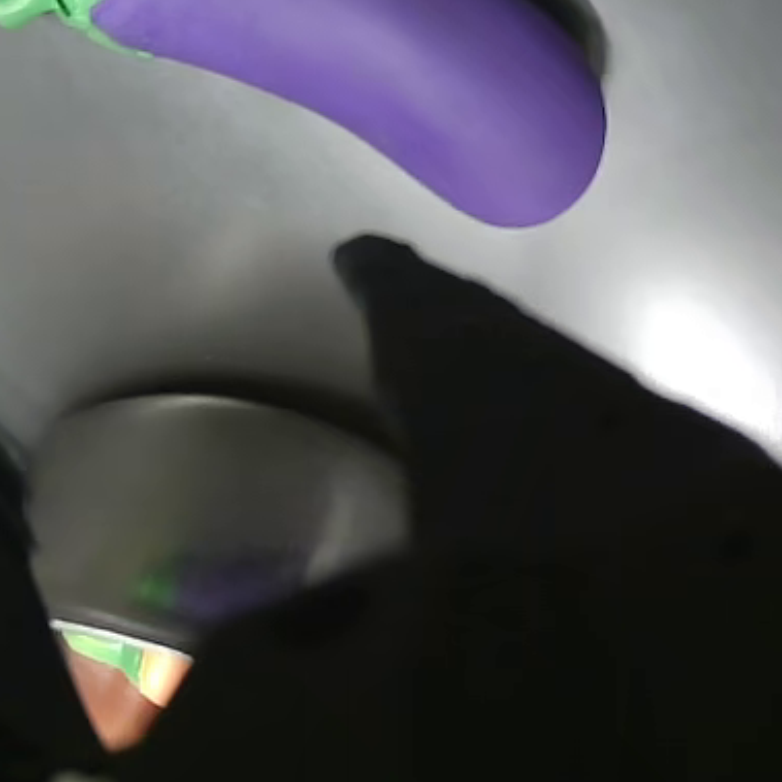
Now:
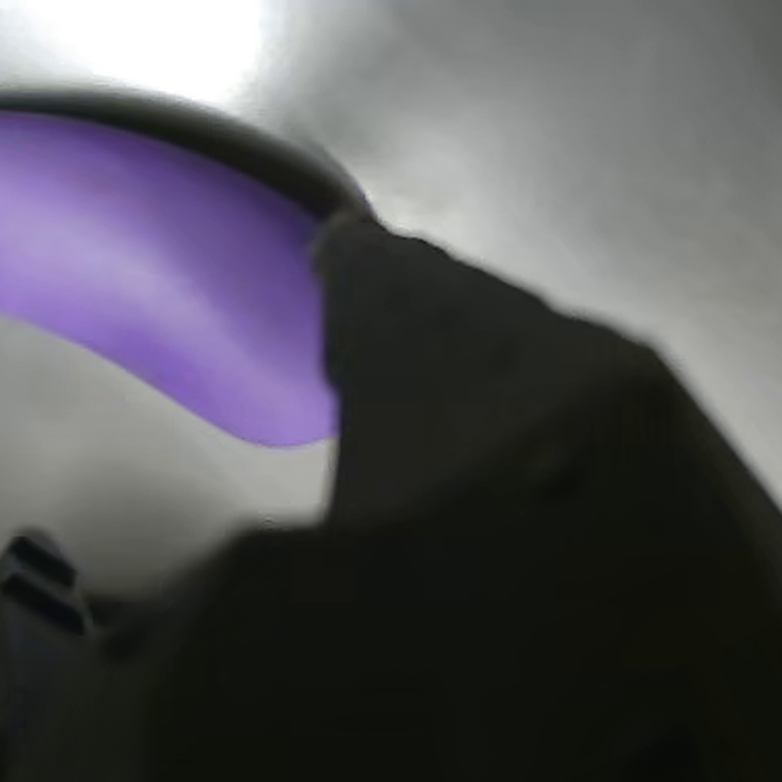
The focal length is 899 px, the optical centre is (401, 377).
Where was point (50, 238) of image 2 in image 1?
[310, 11]
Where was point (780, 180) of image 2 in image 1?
out of view
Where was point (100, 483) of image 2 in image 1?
[305, 263]
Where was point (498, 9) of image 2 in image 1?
out of view
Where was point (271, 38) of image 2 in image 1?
out of view
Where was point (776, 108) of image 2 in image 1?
out of view
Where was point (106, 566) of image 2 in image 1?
[295, 349]
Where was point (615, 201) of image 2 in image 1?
out of view
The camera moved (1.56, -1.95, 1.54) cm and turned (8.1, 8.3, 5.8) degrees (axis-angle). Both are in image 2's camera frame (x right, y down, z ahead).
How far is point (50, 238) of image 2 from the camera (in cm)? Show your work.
Same point in image 1: (310, 11)
Lens distortion: too large to triangulate
Depth ≈ 14.8 cm
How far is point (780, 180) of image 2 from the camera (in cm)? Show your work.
Same point in image 1: out of view, so can't triangulate
Depth ≈ 17.1 cm
